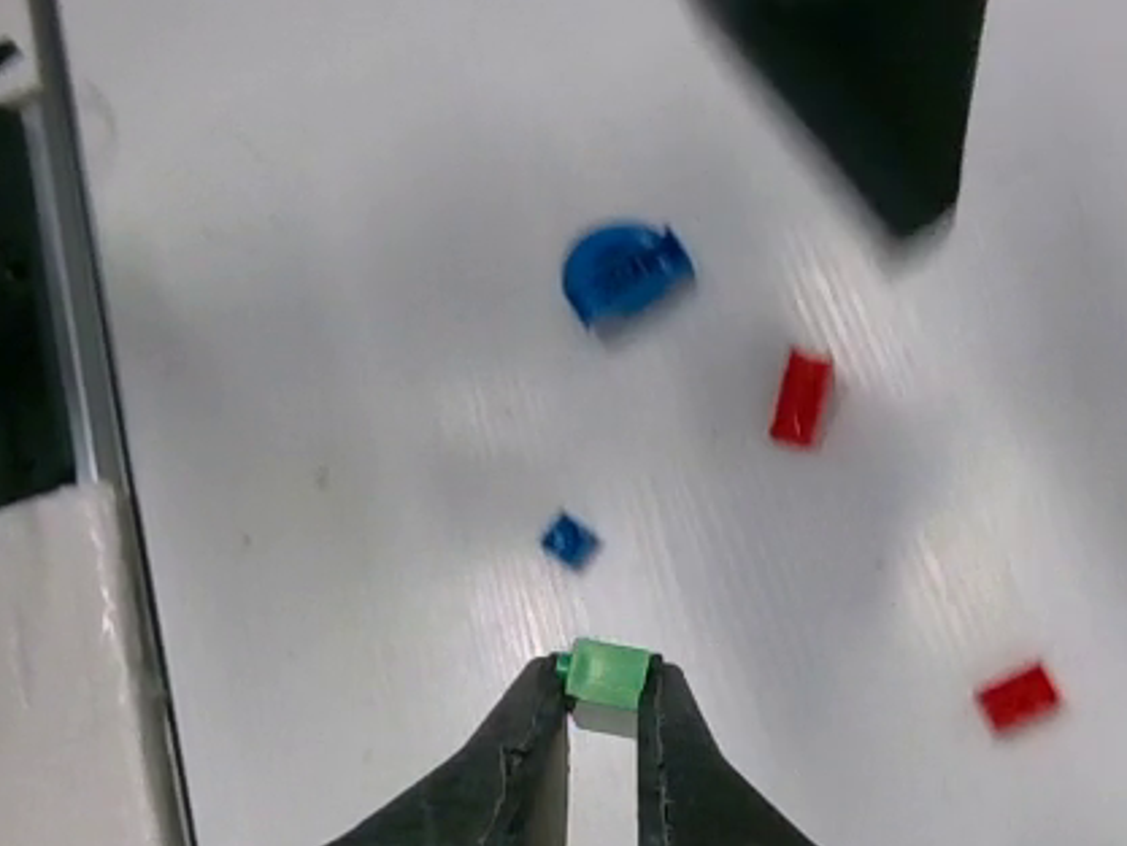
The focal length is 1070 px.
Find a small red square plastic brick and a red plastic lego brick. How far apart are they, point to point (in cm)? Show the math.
Small red square plastic brick: at (1014, 701), depth ≈ 35.3 cm
Red plastic lego brick: at (804, 390), depth ≈ 38.4 cm
Gap across the image ≈ 12.6 cm
Depth gap = 38.4 − 35.3 = 3.1 cm
Total distance = √(gap across the image² + depth gap²) = √(12.6² + 3.1²) = 13.0 cm
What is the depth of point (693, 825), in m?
0.088
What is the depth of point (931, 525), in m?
0.374
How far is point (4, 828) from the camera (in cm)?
42.7
